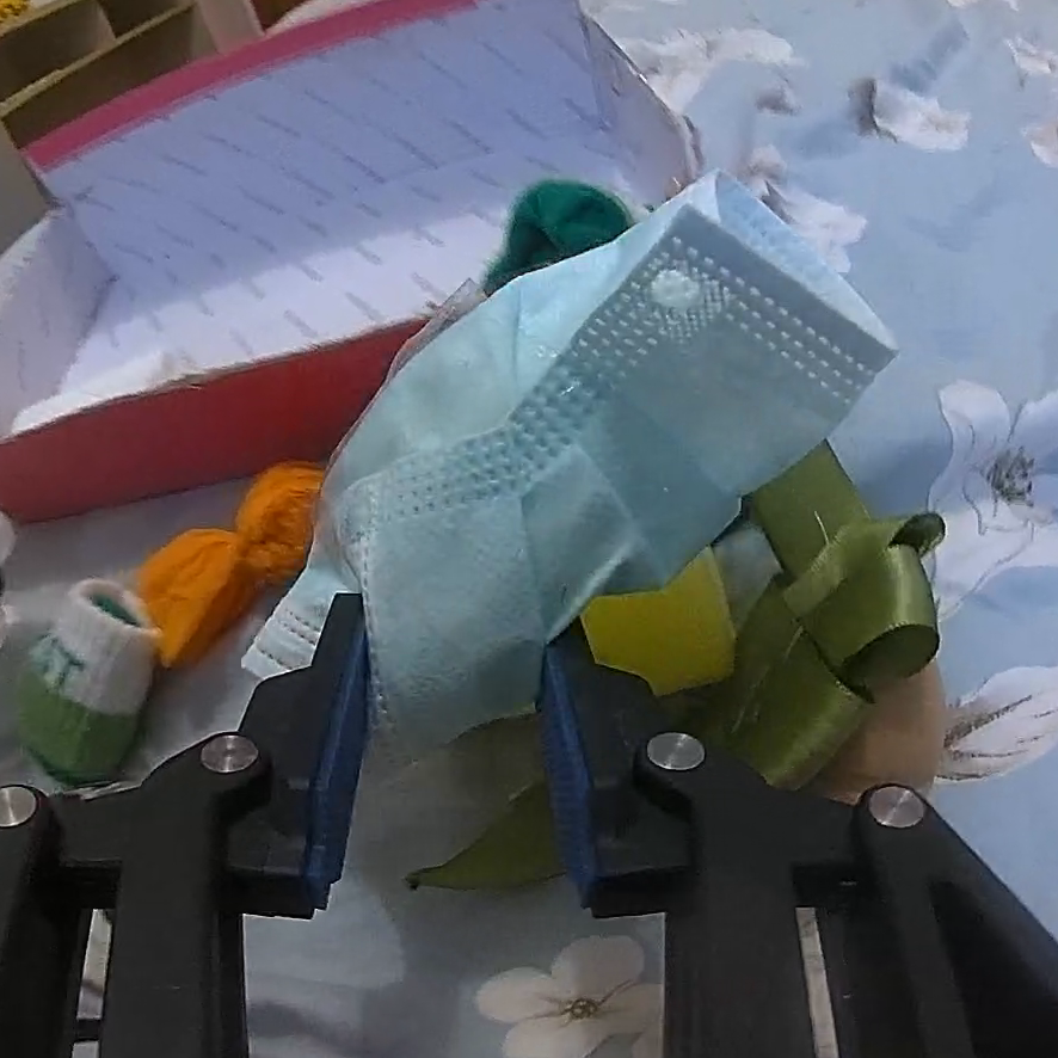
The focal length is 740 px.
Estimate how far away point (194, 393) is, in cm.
20.5
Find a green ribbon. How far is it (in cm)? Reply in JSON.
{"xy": [838, 626], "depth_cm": 11.2}
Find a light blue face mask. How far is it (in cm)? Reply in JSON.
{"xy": [576, 435], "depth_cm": 10.2}
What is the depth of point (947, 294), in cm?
19.3
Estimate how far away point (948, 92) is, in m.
0.282
